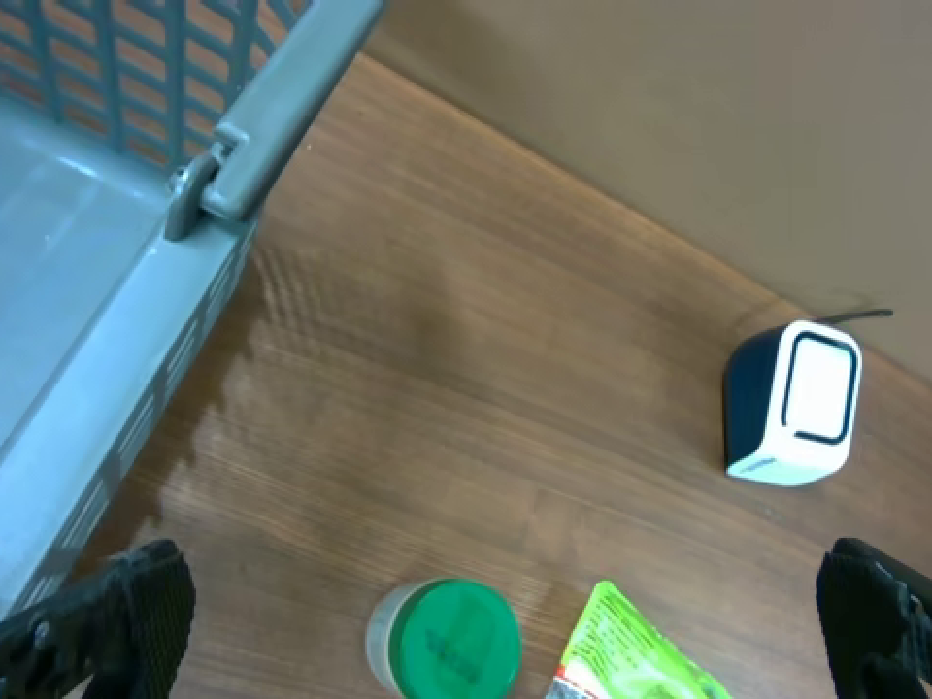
If the image were wrongly displayed as its mirror image, which way would one look from the green round lid to find the green packet near 620,663, right or left? Left
After img = np.flipud(img), which side of the green round lid is the green packet near 620,663 on, left or right? Right
